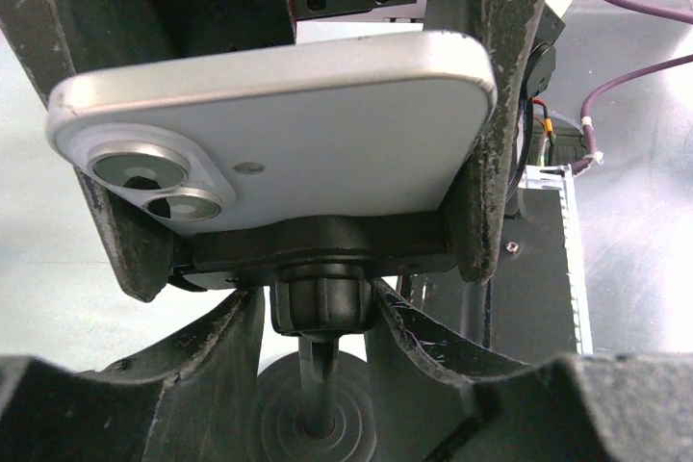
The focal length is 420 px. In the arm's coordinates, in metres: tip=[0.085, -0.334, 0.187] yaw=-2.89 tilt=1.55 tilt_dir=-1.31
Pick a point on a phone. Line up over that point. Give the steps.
Phone: pixel (242, 140)
Where the gripper would land: (340, 406)
Error right in the image ≈ 0.002 m
Error up in the image ≈ -0.026 m (as if seen from straight overhead; perspective puts the point's pixel above the landing spot)
Image right, in the arm's axes = (cos(yaw), sin(yaw)) = (cos(-2.89), sin(-2.89)) = (-0.969, -0.249)
Image up, in the arm's axes = (-sin(yaw), cos(yaw)) = (0.249, -0.969)
Move = error right × image right + error up × image up = 0.002 × (-0.969, -0.249) + (-0.026) × (0.249, -0.969) = (-0.008, 0.025) m
Target = tip + move = (0.085, -0.334) + (-0.008, 0.025) = (0.077, -0.309) m
Distance to move = √((-0.008)² + 0.025²) = 0.026 m
Lined up already (within 0.02 m)? 0.026 ≥ 0.02, so no
